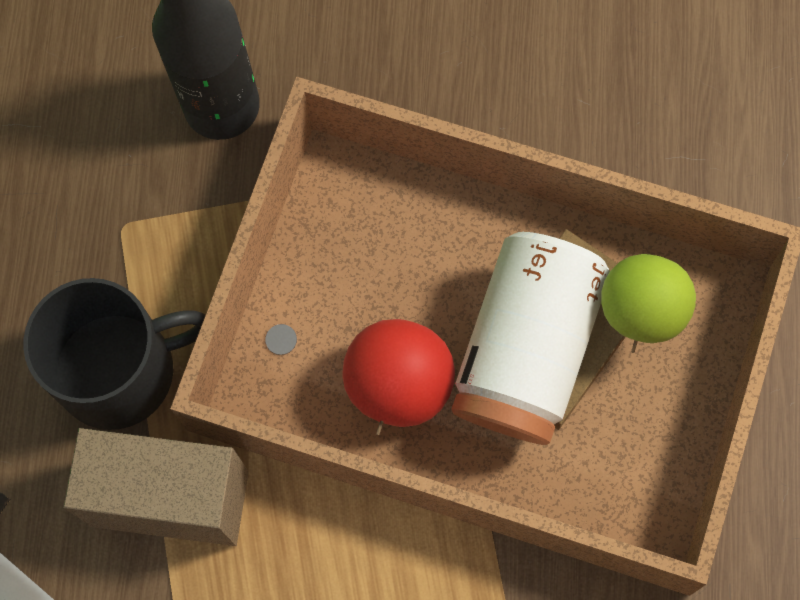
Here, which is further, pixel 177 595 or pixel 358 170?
pixel 358 170

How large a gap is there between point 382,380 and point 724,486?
241 mm

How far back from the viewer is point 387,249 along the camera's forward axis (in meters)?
1.214

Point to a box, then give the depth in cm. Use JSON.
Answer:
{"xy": [157, 487], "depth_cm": 107.7}

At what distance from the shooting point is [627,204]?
1174mm

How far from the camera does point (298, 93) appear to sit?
1.173m

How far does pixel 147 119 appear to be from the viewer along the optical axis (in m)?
1.253

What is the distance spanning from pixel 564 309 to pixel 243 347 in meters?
0.248

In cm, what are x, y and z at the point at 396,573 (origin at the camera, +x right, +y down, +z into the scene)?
(-0.2, 19.5, 115.0)

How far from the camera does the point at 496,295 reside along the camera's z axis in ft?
3.666

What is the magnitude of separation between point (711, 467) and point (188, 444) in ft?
1.229

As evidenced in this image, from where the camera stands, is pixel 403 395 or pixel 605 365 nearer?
pixel 403 395

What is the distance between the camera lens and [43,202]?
4.057 feet

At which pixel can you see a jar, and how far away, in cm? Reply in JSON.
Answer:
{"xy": [530, 337], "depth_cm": 109.6}

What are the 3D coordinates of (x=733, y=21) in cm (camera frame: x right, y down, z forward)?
(26.1, -21.8, 126.3)

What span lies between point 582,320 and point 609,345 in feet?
0.206

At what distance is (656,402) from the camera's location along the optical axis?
3.858 feet

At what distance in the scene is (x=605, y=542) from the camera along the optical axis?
107.7 centimetres
